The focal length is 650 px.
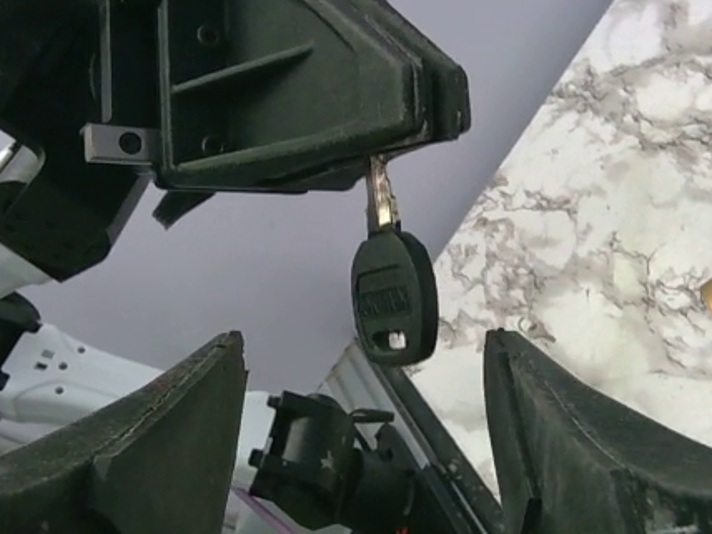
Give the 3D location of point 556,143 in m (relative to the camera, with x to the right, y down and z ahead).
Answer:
(0.209, -0.128, 0.667)

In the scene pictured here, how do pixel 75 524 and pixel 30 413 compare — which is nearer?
pixel 75 524

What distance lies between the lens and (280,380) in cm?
82.4

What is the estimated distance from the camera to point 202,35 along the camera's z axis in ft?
0.566

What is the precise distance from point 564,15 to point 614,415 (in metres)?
0.785

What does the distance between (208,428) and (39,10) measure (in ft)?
0.602

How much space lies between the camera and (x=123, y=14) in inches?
7.05

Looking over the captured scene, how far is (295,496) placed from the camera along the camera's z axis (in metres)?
0.485

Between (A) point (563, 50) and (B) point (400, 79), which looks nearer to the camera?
(B) point (400, 79)

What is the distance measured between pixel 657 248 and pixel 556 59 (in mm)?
399

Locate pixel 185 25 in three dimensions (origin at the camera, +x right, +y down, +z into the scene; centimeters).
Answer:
(-4.4, -6.3, 17.1)

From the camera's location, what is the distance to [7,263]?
337 millimetres

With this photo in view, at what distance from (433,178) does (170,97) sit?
64.3cm

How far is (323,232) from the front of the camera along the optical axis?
778 millimetres

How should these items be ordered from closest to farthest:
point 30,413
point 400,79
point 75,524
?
point 75,524
point 400,79
point 30,413

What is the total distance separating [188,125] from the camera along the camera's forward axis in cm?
17.1

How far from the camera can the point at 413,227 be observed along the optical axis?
0.803 metres

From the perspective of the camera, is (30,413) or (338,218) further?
(338,218)

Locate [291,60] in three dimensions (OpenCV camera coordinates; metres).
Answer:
(-0.014, -0.047, 0.148)

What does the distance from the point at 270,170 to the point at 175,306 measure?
64.1cm

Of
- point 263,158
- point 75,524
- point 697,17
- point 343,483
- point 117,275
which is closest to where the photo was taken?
point 75,524

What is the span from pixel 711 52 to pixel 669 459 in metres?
0.567

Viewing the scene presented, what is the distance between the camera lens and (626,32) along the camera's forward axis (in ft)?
2.184
